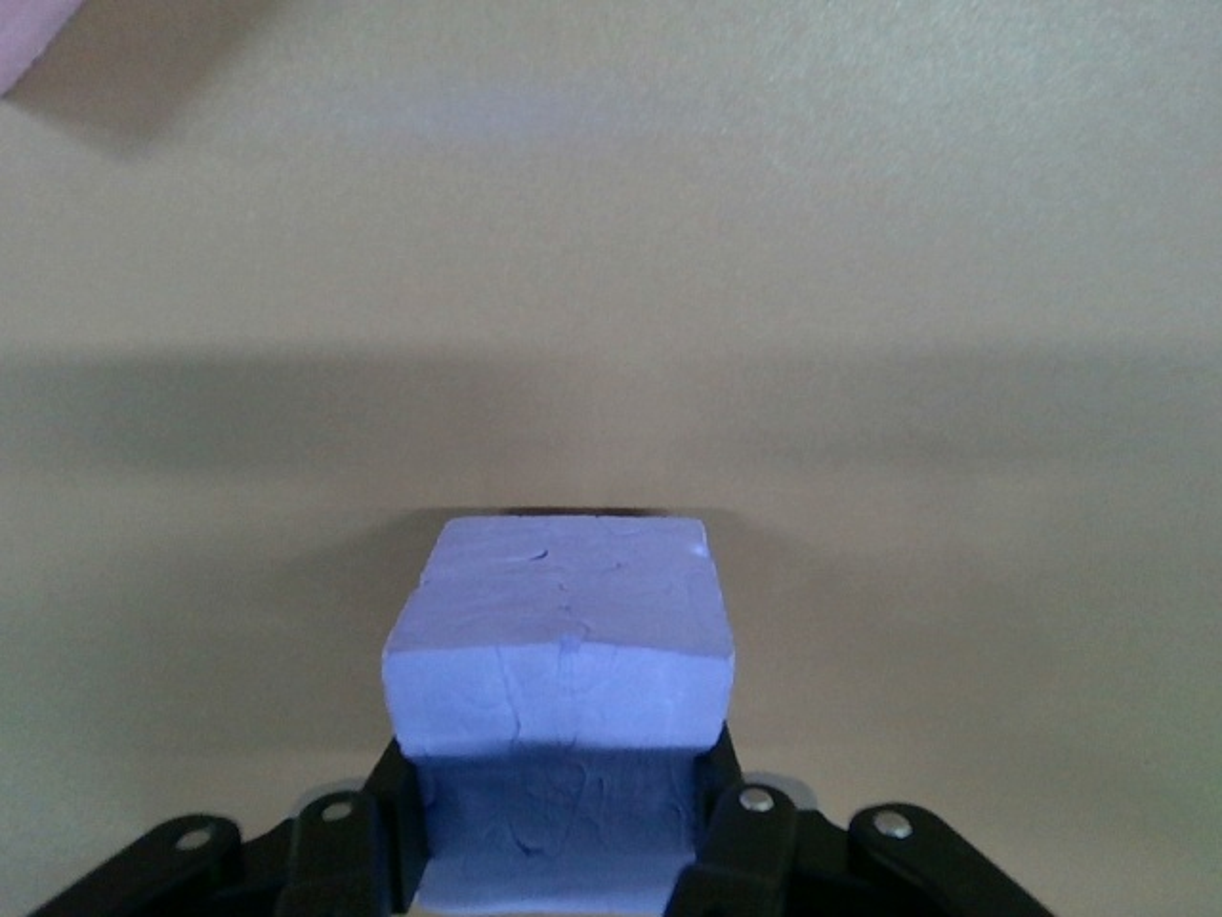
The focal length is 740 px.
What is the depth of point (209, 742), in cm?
21.6
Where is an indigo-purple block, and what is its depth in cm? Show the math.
Pixel: (558, 663)
Opposite edges: (392, 714), (724, 714)
Apparent size = 724 - 392 = 332 px
True size ~ 5.5 cm
Depth = focal length * true size / apparent size = 740 * 5.5 / 332 = 12.3 cm
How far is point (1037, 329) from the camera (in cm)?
18.1
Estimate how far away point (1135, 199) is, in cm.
17.2
